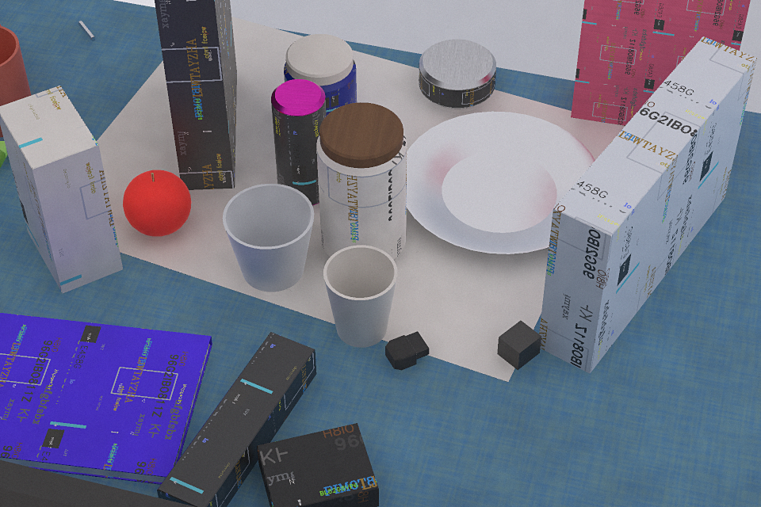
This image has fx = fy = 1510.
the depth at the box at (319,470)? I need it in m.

1.29

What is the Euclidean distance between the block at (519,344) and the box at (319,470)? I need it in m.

0.23

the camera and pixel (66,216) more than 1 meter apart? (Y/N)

Y

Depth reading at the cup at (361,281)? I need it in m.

1.43

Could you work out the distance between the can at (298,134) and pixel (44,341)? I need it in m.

0.31

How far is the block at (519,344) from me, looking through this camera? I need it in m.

1.39

